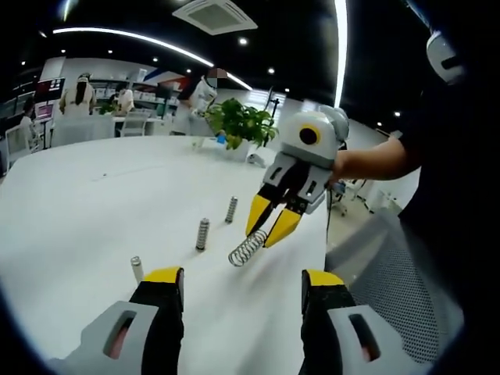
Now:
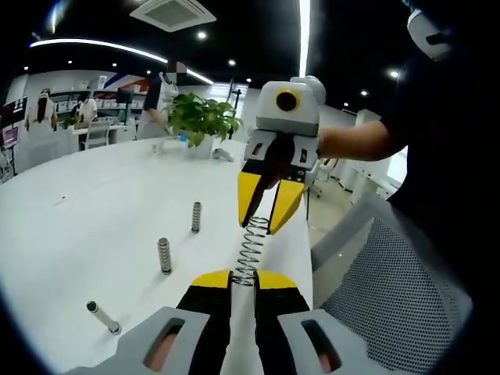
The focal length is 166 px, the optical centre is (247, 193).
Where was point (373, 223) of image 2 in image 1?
[383, 236]
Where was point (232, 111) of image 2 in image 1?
[270, 120]
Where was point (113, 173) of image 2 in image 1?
[153, 162]
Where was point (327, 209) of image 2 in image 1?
[349, 228]
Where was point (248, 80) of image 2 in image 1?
[287, 90]
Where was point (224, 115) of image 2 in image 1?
[262, 123]
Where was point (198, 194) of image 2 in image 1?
[233, 191]
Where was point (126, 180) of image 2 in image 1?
[166, 170]
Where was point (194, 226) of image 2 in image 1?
[228, 217]
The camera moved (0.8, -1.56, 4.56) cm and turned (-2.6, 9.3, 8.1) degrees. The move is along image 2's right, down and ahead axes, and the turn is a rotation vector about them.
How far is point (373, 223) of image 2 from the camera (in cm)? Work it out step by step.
Same point in image 1: (383, 236)
Lens distortion: too large to triangulate
Depth ≈ 22.2 cm
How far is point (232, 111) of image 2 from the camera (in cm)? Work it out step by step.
Same point in image 1: (270, 120)
Lens distortion: too large to triangulate
Depth ≈ 80.1 cm
